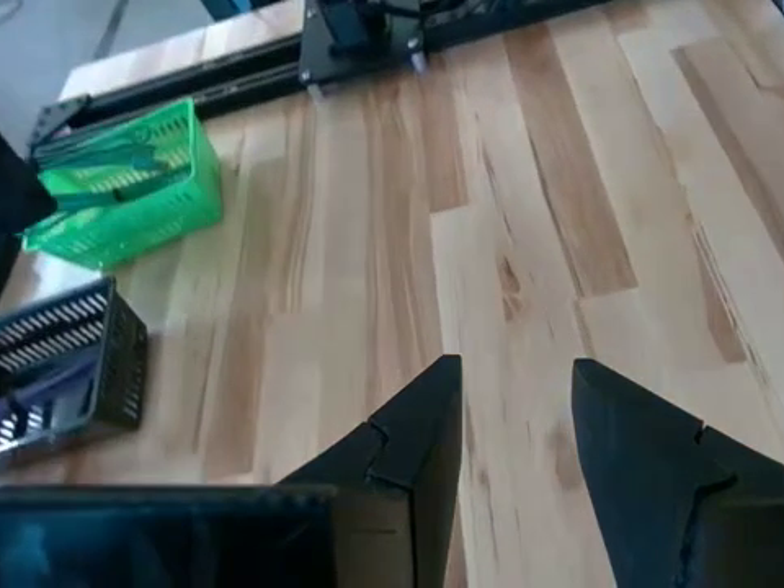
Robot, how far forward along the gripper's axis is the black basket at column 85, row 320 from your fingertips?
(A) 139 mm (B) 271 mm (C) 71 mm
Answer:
B
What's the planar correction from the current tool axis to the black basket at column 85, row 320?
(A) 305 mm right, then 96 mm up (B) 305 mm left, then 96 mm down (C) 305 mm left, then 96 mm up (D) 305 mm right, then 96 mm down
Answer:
B
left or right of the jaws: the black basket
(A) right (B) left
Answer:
B
